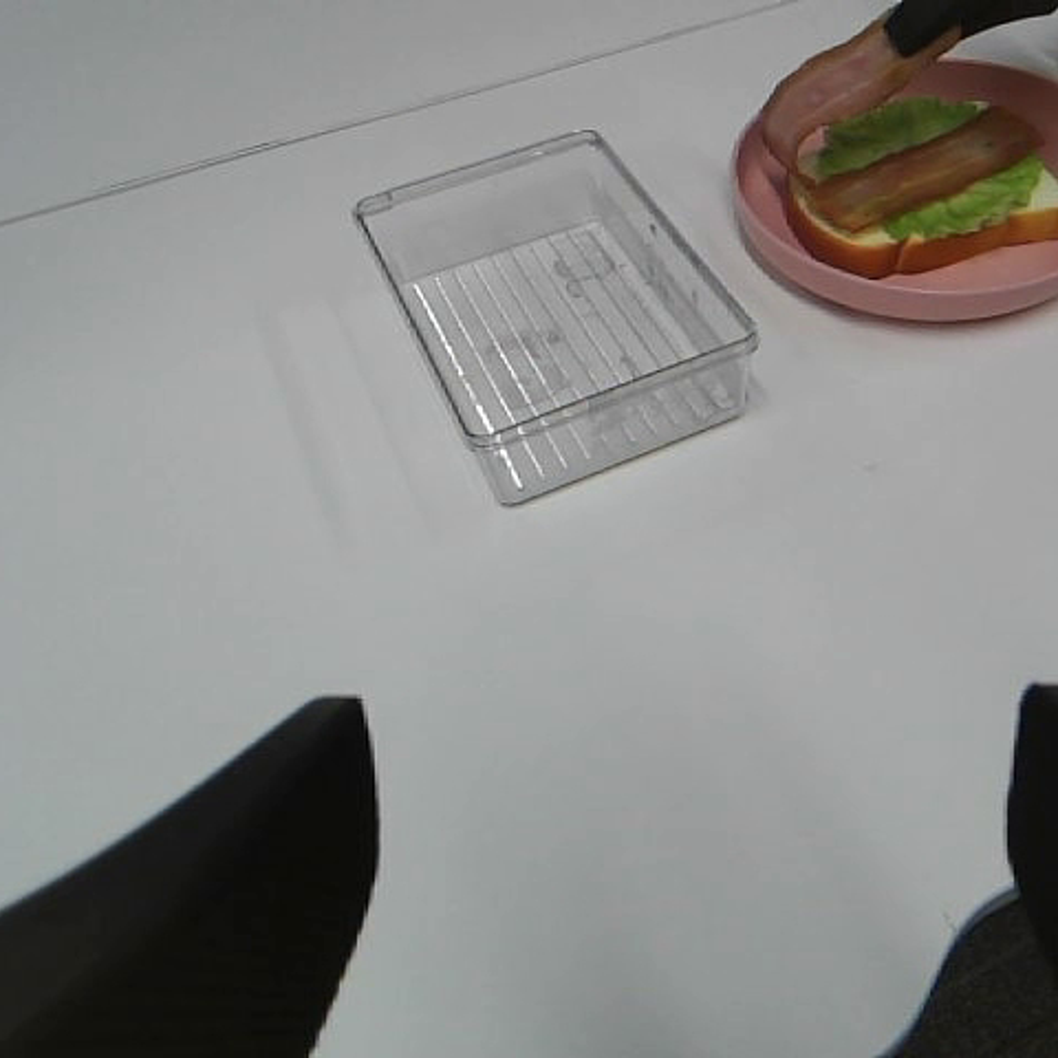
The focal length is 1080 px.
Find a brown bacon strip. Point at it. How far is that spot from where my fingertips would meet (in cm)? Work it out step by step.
Where the fingertips would meet: at (687, 766), depth ≈ 12.1 cm
Brown bacon strip: at (992, 142), depth ≈ 56.1 cm
Forward = object depth - fingertip depth = 56.1 - 12.1 = 44.0 cm
Right of the fingertips ≈ 15.6 cm
Down from the fingertips ≈ -20.5 cm
Distance = sqrt(forward^2 + right^2 + down^2) = sqrt(44.0^2 + 15.6^2 + (-20.5)^2) = 51.0 cm
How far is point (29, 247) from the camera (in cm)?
61.4
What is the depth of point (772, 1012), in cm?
33.3
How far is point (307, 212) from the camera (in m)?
0.623
